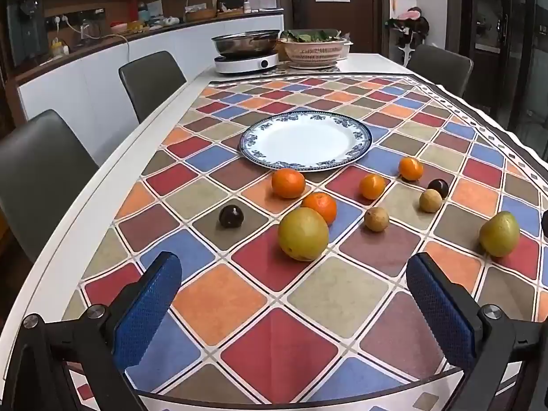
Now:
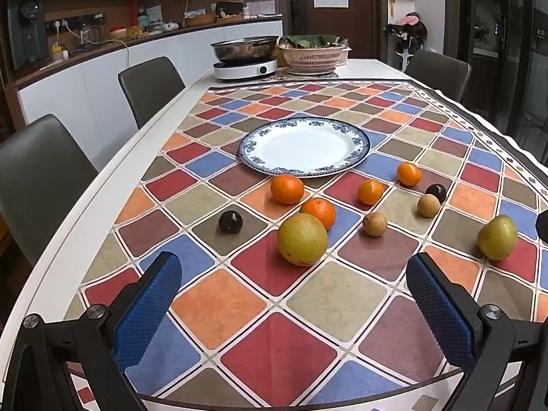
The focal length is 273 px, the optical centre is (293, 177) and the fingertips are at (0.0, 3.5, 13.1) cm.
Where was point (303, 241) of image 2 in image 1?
[304, 236]
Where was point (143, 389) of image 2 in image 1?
[143, 386]
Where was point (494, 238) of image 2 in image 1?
[496, 234]
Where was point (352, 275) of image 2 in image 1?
[353, 271]
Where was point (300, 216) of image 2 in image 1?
[301, 211]
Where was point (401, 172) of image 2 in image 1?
[403, 167]
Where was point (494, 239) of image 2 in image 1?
[496, 235]
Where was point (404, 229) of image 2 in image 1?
[405, 224]
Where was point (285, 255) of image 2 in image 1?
[286, 250]
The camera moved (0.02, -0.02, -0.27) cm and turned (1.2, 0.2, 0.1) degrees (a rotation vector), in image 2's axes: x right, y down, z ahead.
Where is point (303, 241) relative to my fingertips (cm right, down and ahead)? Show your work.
Match in image 1: (304, 236)
Lens distortion: small
With the camera's turn undone = (304, 236) rotated by (-1.2, -0.2, -0.1) degrees = (303, 242)
Parallax in y = 242 - 241 = 1 px, too small to triangulate
Depth by eye: about 23.6 cm
Right of the camera: about 0.9 cm
Down from the camera: about 5.7 cm
Offset = (right, down, depth) - fingertips = (0.9, 5.7, 23.6) - (0.0, 3.5, 13.1) = (0.9, 2.2, 10.5) cm
Is that point where the fingertips would close? no
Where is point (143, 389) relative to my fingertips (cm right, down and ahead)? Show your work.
Match in image 1: (143, 386)
Lens distortion: too large to triangulate
Depth by eye: about 14.2 cm
Right of the camera: about -12.0 cm
Down from the camera: about 16.9 cm
Offset = (right, down, depth) - fingertips = (-12.0, 16.9, 14.2) - (0.0, 3.5, 13.1) = (-12.0, 13.4, 1.1) cm
Is that point where the fingertips would close? no
